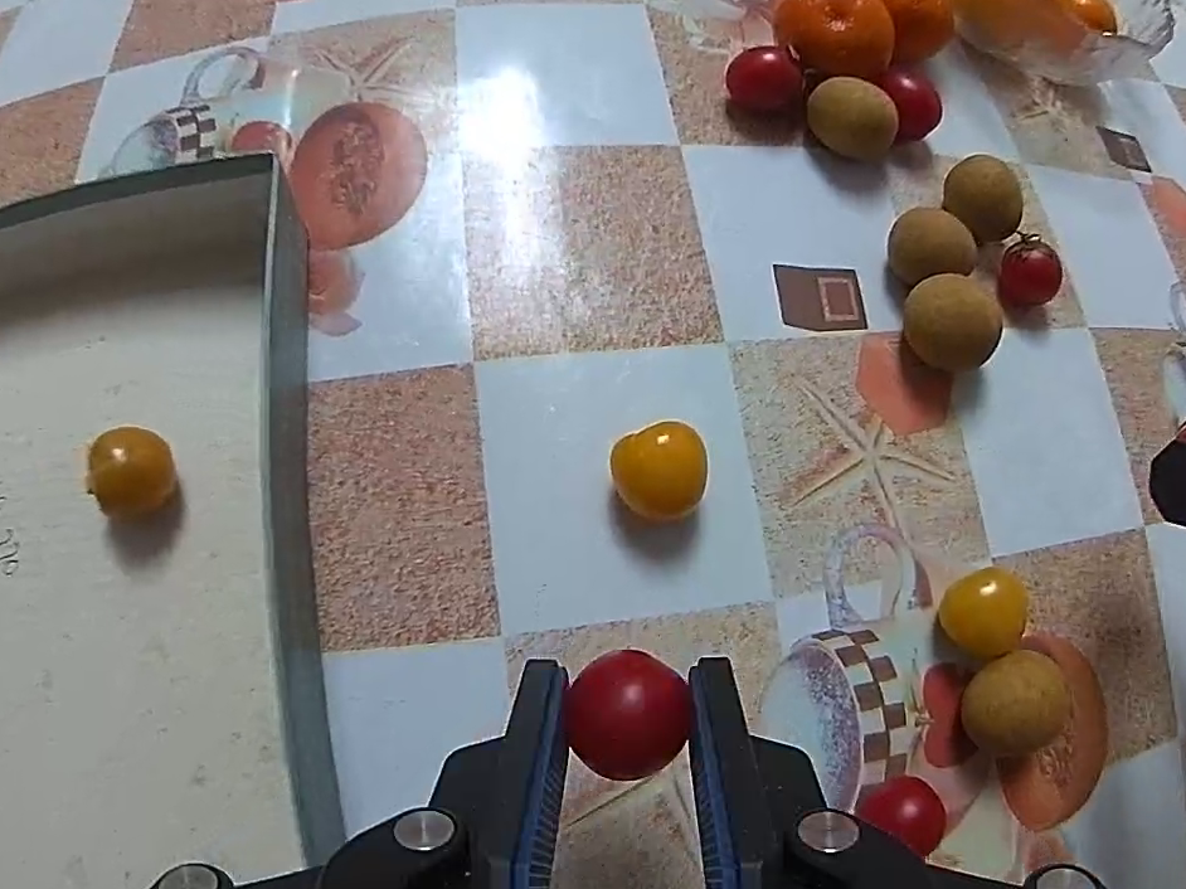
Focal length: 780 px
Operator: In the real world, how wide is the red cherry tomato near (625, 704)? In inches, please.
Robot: roughly 0.8in
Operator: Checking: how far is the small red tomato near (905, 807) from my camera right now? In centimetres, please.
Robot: roughly 15.3cm
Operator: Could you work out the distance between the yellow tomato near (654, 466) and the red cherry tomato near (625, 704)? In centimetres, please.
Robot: roughly 6.5cm
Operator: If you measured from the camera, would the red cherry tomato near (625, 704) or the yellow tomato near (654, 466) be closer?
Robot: the red cherry tomato
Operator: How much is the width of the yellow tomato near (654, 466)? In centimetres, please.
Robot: roughly 2.1cm
